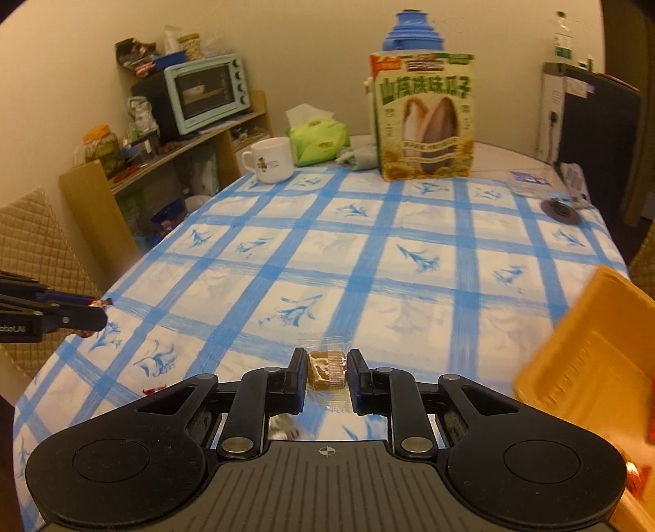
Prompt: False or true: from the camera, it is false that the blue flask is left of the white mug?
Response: true

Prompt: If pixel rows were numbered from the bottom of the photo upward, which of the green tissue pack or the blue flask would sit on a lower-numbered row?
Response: the green tissue pack

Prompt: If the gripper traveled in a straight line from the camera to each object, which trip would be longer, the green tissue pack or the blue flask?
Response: the green tissue pack

